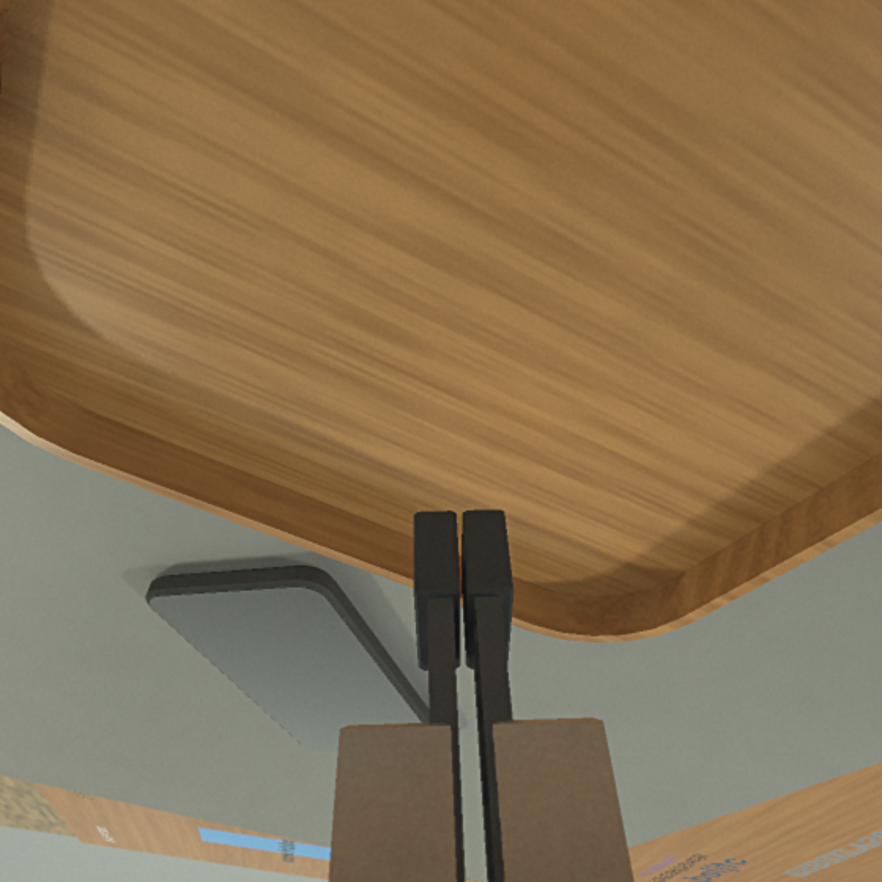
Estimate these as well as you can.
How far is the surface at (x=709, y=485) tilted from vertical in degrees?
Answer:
90
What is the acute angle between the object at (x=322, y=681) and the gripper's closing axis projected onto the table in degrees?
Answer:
74
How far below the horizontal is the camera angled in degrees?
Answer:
41
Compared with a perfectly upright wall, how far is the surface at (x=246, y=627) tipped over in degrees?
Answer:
90
